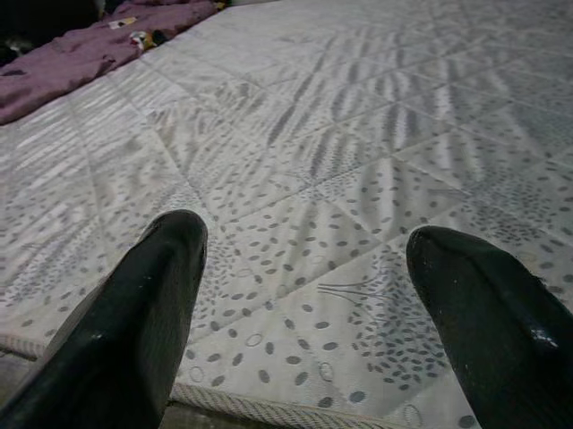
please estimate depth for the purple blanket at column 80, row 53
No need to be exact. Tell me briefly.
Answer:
Looks like 98 centimeters.
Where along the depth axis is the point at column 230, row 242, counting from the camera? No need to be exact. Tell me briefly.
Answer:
Estimated at 31 centimeters.
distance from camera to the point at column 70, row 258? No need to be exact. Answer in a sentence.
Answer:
I'd estimate 33 centimeters.
